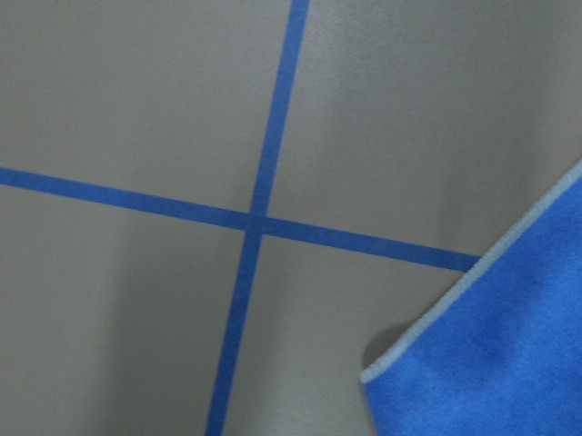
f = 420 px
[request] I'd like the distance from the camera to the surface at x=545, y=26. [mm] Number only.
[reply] 228
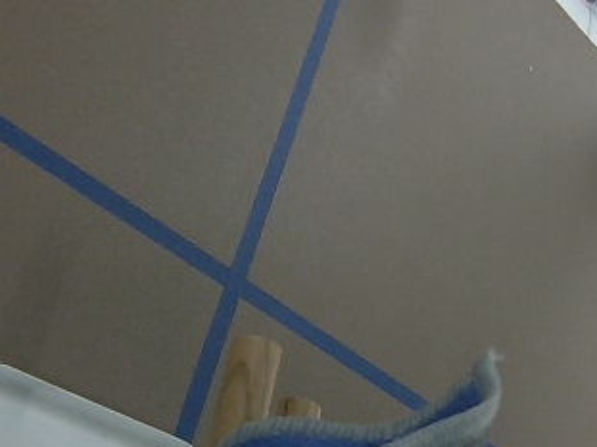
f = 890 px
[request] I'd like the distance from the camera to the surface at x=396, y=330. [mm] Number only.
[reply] 507
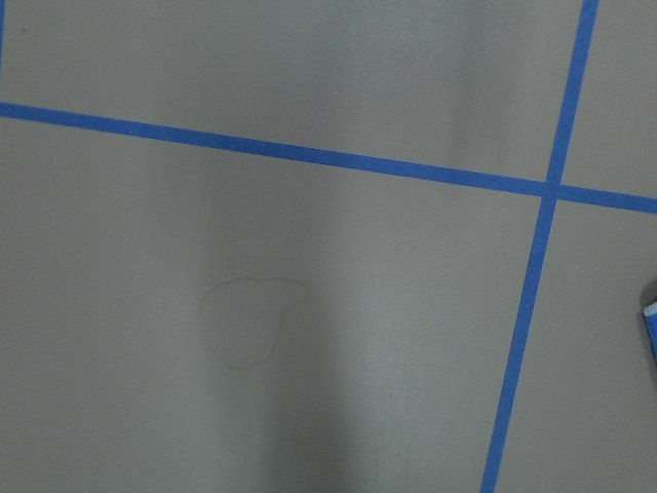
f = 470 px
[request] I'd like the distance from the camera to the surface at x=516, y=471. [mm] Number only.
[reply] 347
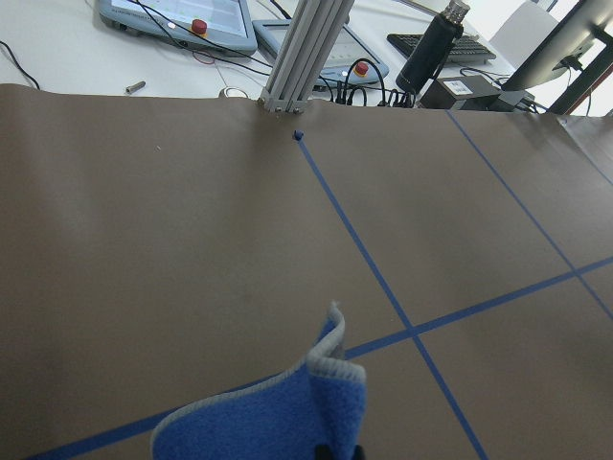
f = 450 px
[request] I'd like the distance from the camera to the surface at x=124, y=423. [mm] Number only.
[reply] 344
